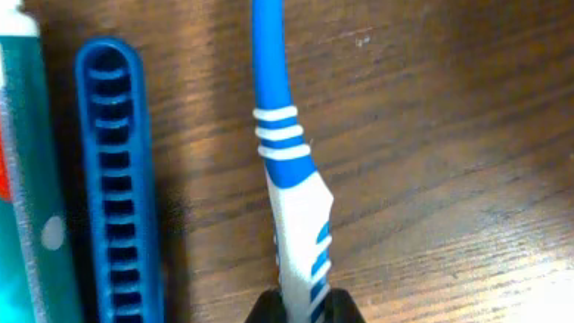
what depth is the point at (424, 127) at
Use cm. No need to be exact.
10 cm.
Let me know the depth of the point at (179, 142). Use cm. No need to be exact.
10 cm.
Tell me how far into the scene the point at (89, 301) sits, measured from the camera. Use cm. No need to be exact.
10 cm.
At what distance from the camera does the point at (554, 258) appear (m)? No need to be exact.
0.11 m.
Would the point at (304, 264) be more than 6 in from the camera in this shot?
No.
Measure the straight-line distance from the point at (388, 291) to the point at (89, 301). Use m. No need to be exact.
0.06 m.
